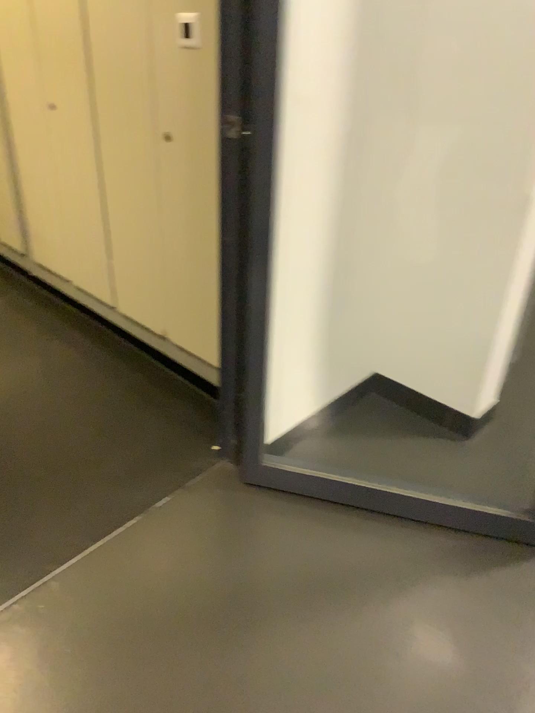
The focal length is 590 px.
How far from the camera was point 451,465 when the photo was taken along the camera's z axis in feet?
6.81

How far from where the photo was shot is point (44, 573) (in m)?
1.62

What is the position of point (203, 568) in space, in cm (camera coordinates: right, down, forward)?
(-18, 62, 166)

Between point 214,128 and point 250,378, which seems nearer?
point 214,128

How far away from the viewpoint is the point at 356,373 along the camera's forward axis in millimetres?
2385

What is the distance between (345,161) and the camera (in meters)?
1.83

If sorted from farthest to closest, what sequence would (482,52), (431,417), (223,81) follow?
(431,417) → (482,52) → (223,81)

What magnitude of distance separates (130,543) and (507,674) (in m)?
1.04

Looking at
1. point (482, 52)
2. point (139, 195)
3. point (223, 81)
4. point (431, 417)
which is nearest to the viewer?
point (223, 81)

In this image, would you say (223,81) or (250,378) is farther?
(250,378)

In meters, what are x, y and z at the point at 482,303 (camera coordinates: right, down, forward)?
(0.72, -0.15, 1.98)

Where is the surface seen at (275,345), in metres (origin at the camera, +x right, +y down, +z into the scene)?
(0.03, -0.01, 1.91)

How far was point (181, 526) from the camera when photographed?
1.79 metres

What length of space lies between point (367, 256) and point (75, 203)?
1.23m

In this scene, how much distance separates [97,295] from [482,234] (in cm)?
161

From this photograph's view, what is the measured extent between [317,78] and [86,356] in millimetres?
1568

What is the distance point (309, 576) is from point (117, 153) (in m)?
1.56

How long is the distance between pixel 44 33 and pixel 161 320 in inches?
45.1

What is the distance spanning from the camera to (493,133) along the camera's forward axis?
176 cm

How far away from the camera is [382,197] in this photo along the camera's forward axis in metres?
2.07

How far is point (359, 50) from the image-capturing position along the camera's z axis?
5.52 feet

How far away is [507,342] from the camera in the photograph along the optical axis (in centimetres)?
250

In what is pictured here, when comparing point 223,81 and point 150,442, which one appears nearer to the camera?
point 223,81
